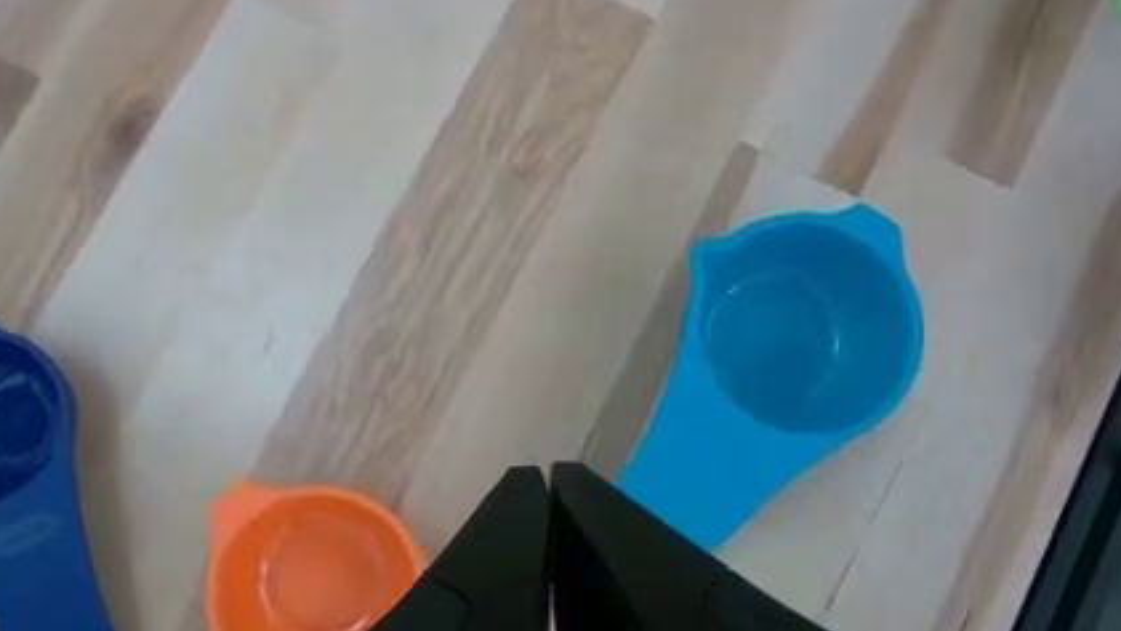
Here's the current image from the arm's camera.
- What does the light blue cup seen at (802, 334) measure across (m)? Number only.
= 0.062
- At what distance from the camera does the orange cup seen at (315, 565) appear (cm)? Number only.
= 26.1
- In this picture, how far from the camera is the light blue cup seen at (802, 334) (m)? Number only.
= 0.275
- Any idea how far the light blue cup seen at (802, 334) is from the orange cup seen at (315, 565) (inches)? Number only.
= 6.7
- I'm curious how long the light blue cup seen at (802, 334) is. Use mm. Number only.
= 97
